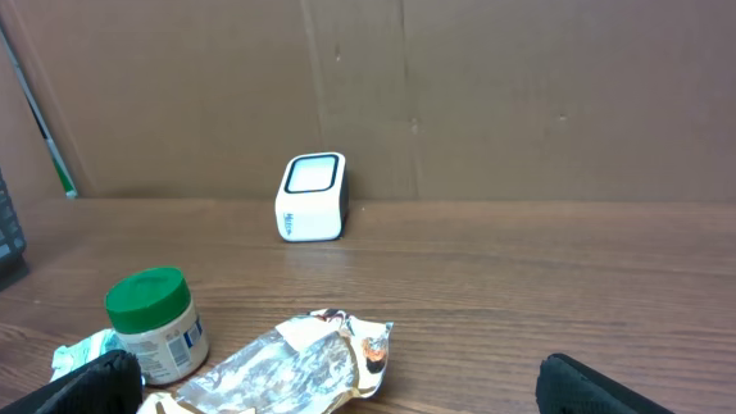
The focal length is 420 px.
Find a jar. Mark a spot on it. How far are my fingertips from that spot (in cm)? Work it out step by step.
Where the fingertips would meet: at (340, 372), depth: about 9.5 cm
Jar: at (149, 304), depth: about 32.9 cm
Ahead = object depth - fingertip depth = 32.9 - 9.5 = 23.4 cm
Right of the fingertips: about -15.2 cm
Down from the fingertips: about 3.2 cm
Straight-line distance = sqrt(ahead^2 + right^2 + down^2) = sqrt(23.4^2 + (-15.2)^2 + 3.2^2) = 28.1 cm
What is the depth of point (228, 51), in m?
0.67
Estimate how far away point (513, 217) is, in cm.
54.6
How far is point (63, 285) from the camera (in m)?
0.56
